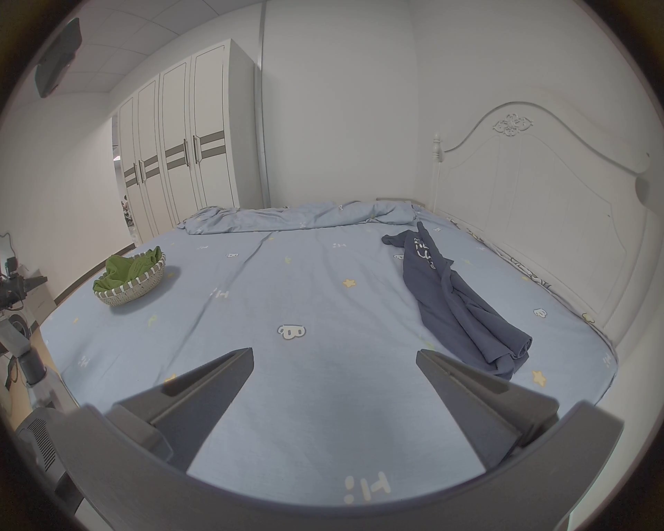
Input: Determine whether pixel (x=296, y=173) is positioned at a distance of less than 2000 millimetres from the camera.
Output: Yes
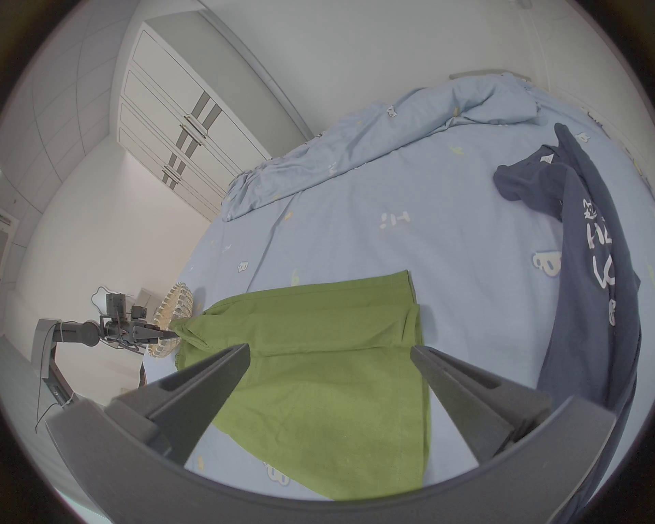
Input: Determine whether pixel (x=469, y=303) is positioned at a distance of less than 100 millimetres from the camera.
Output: No
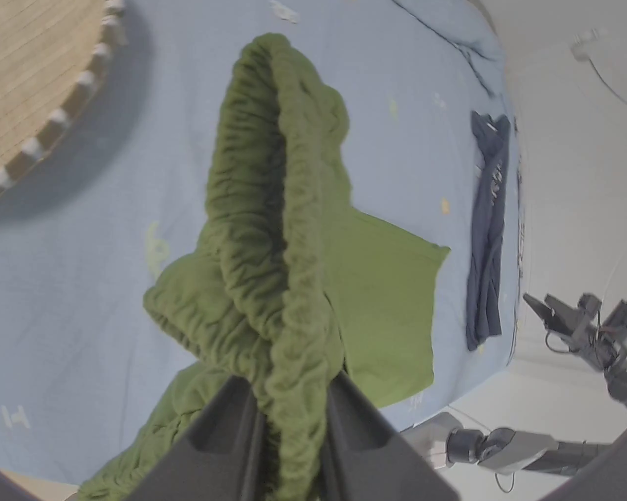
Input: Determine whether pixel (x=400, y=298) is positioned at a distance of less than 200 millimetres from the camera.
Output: No
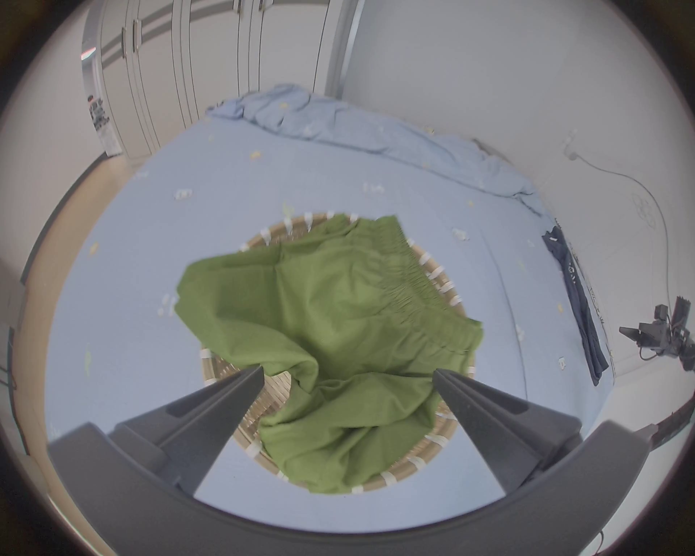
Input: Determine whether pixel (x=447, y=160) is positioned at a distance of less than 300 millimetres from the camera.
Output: No
